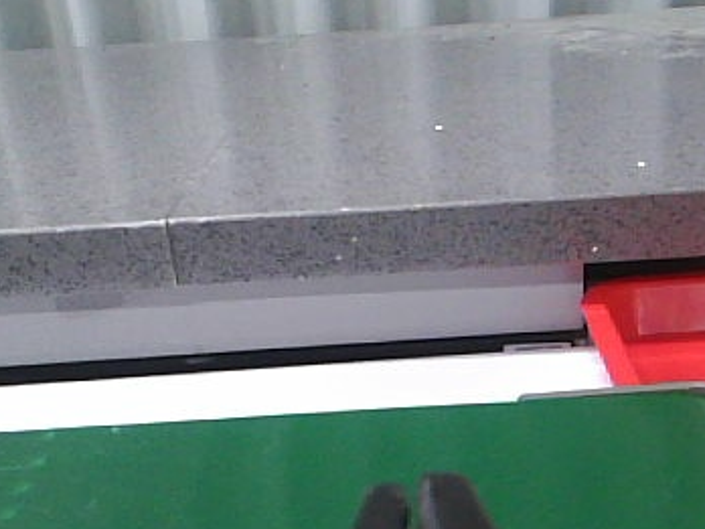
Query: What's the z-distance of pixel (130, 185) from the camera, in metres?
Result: The camera is 0.600 metres from pixel (130, 185).
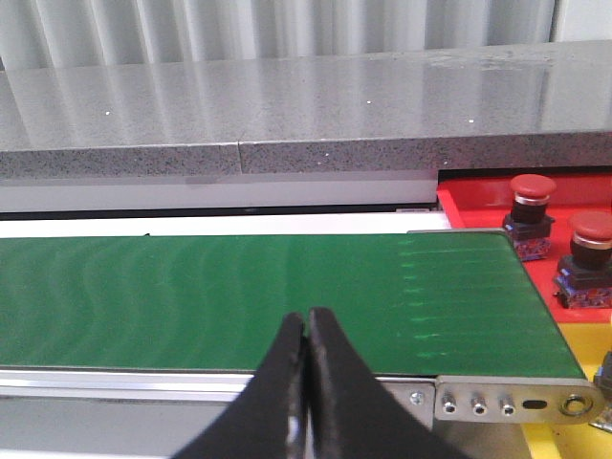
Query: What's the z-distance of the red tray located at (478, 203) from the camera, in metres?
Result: The camera is 0.539 metres from the red tray located at (478, 203).
